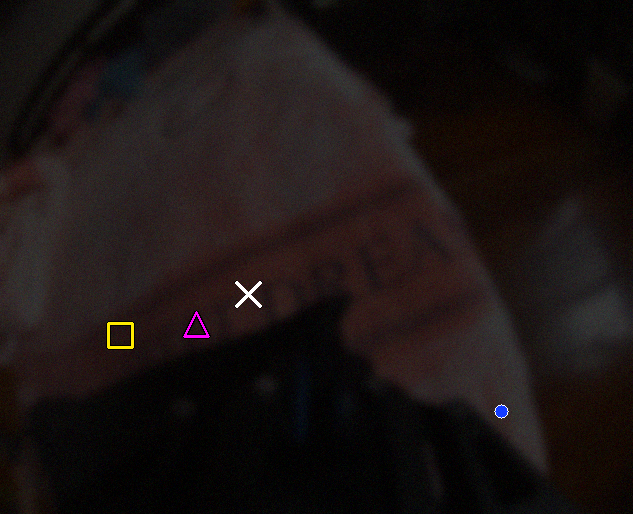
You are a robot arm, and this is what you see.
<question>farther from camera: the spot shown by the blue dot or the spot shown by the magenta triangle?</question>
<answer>My answer is the spot shown by the magenta triangle.</answer>
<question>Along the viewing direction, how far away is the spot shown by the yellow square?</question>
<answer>Roughly 0.254 m from the viewpoint.</answer>
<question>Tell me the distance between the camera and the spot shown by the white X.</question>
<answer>The depth is 0.219 m.</answer>
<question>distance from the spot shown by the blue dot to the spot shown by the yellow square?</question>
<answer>Somewhere around 0.396 m.</answer>
